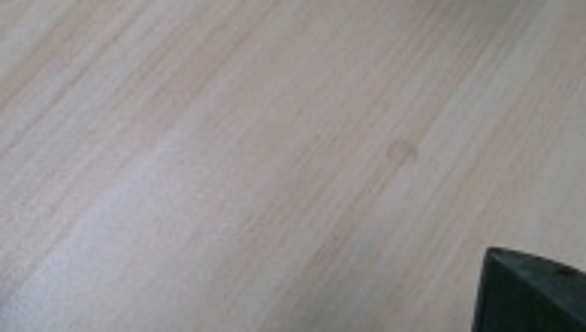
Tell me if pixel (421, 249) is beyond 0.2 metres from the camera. nope
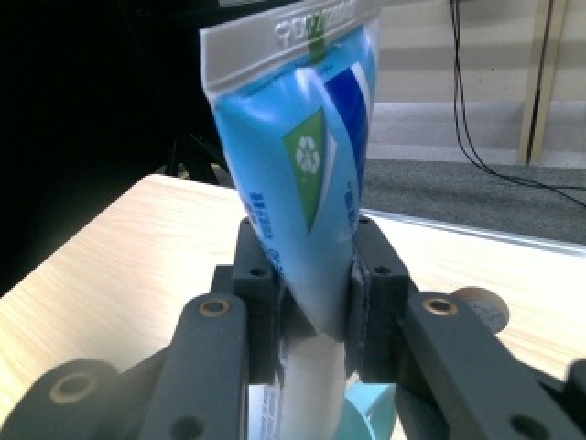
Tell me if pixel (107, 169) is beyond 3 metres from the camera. nope
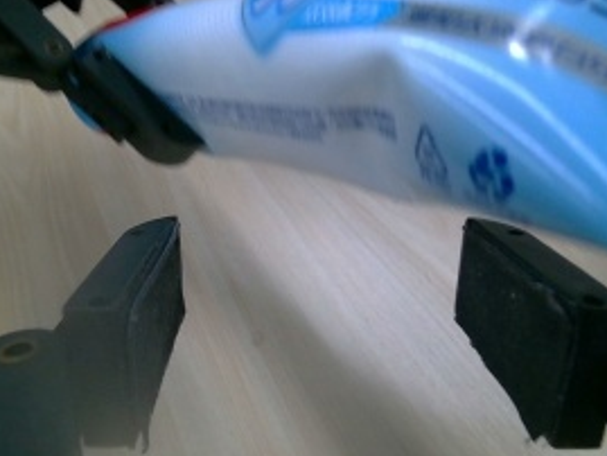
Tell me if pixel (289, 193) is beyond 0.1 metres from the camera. yep
